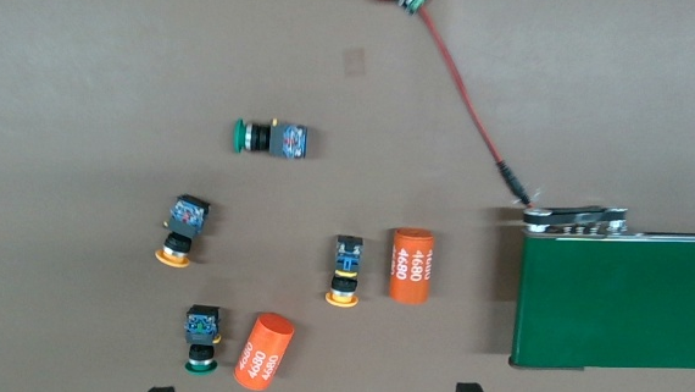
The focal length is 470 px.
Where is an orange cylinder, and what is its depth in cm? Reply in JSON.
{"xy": [273, 330], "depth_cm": 55.1}
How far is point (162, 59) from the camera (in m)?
0.516
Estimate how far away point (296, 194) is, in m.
0.554
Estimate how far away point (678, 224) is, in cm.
56.2
